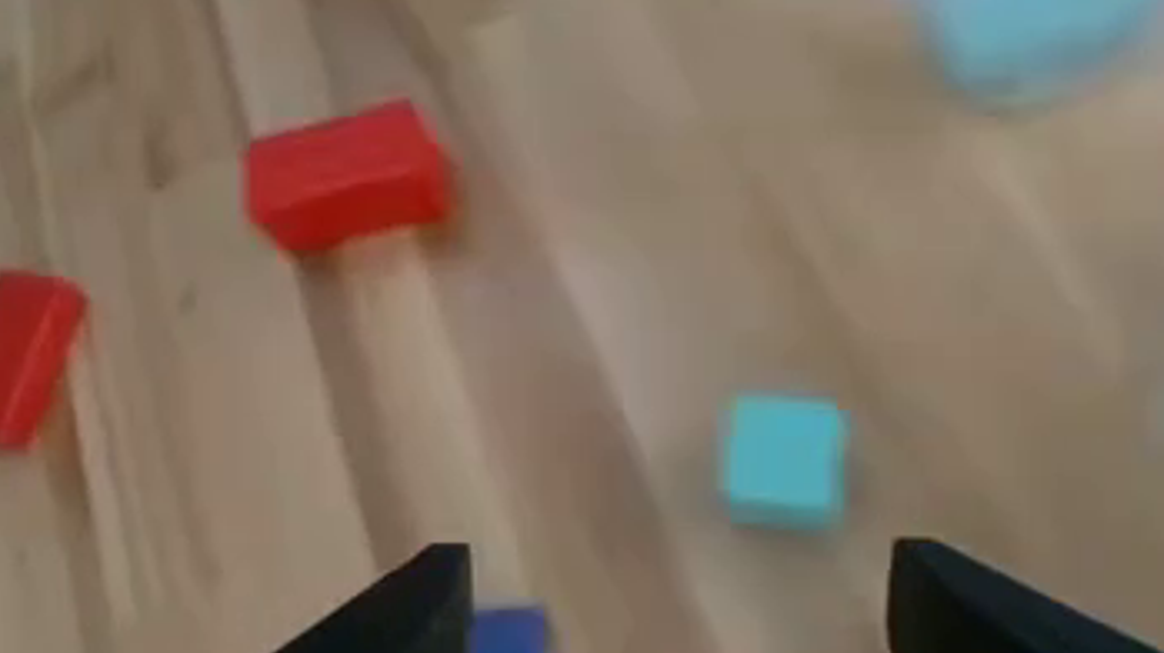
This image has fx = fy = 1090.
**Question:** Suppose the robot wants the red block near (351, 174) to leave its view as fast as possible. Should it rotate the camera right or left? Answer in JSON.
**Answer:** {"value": "right"}

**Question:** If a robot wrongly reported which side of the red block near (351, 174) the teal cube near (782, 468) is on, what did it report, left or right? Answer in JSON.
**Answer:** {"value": "left"}

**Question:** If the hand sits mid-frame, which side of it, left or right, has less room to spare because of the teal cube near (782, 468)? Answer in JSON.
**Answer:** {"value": "right"}

